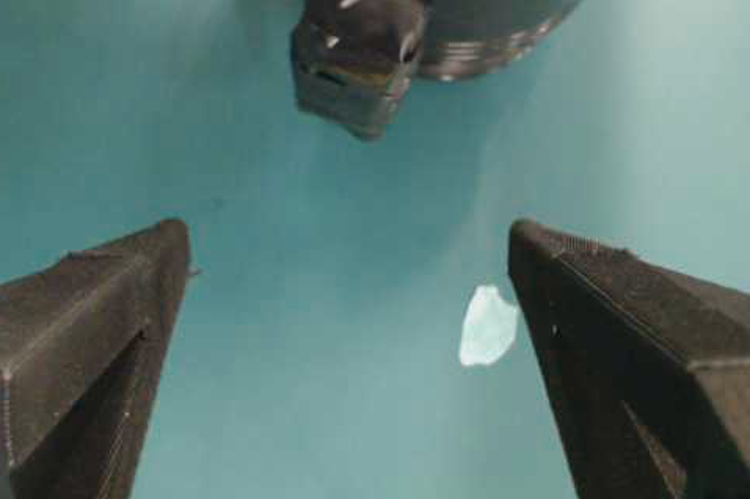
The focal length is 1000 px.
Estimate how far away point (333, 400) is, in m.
0.23
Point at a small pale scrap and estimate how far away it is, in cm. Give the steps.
Location: (488, 324)
Opposite edges: (485, 364), (495, 286)
Apparent span = √((495 − 485)² + (364 − 286)²) = 79 px
Real span ≈ 1.8 cm
Depth = focal length × real span ÷ apparent span = 1000 × 1.8 ÷ 79 = 22.8 cm
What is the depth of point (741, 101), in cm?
24.6
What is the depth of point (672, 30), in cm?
25.0
